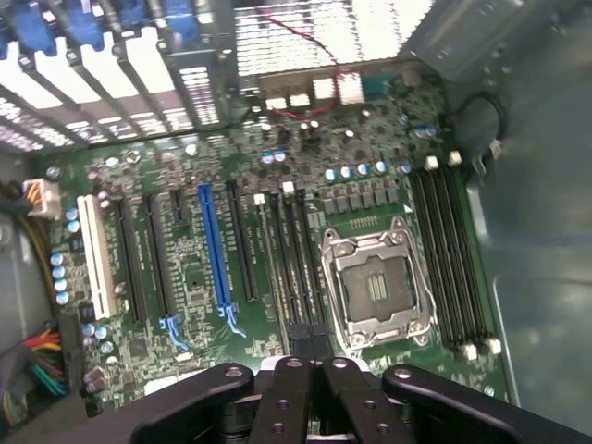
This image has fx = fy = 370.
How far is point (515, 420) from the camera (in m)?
0.08
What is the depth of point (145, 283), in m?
0.27
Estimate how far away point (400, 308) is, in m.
0.28
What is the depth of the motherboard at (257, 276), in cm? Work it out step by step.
Real span ≈ 31.2 cm
Edges: (73, 314), (473, 233)
Span in pixels = √((473 - 73)² + (314 - 233)²) = 408 px
Distance from the camera = focal length · real span / span in pixels = 370 · 31.2 / 408 = 28.3 cm
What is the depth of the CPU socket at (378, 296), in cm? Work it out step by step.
Real span ≈ 8.3 cm
Edges: (363, 236), (389, 341)
Span in pixels = √((389 - 363)² + (341 - 236)²) = 108 px
Distance from the camera = focal length · real span / span in pixels = 370 · 8.3 / 108 = 28.4 cm
